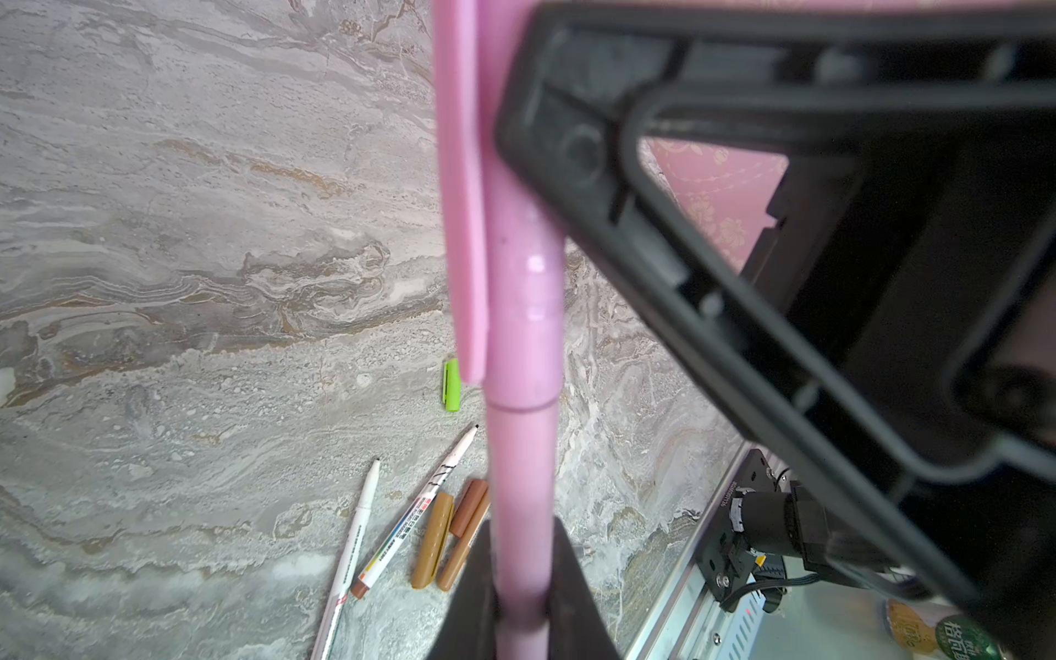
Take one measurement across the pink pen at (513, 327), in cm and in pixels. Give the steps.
Actual size ≈ 1.6 cm
Endpoints: (455, 332), (562, 324)
Apparent size = √((562 − 455)² + (332 − 324)²) = 107 px
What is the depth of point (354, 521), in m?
0.25
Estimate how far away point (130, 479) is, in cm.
20.3
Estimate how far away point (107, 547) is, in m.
0.19
